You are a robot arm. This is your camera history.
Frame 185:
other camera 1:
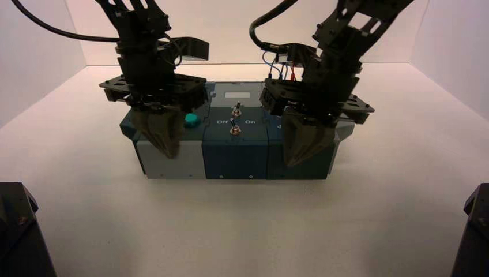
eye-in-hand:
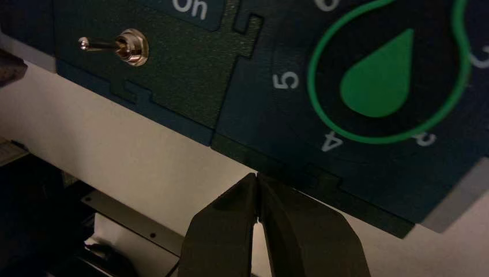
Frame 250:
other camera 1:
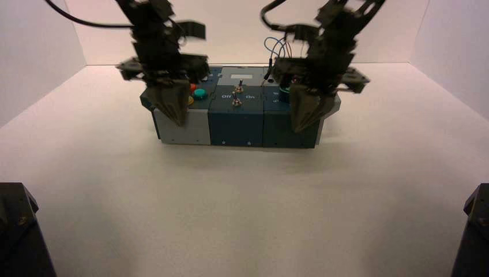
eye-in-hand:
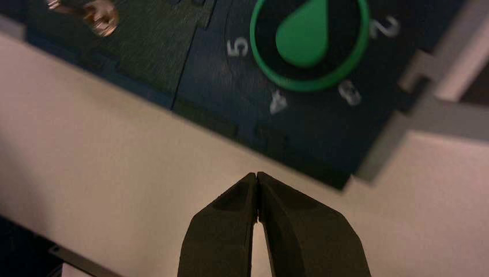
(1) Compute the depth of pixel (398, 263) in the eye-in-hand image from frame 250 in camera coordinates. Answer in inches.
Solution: 8.6 inches.
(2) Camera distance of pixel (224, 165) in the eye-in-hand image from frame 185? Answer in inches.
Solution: 9.2 inches.
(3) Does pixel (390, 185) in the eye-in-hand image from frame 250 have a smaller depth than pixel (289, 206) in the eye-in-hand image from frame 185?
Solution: No.
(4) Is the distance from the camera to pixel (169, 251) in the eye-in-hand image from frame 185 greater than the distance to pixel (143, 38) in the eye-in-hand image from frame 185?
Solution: Yes.
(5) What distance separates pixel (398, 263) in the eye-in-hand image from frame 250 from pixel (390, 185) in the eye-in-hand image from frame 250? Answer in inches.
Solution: 3.1 inches.
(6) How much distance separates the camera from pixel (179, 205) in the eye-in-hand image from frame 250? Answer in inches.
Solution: 10.0 inches.
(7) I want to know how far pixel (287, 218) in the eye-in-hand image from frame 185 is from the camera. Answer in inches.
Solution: 3.2 inches.
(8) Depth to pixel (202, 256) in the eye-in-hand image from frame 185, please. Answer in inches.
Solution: 2.7 inches.
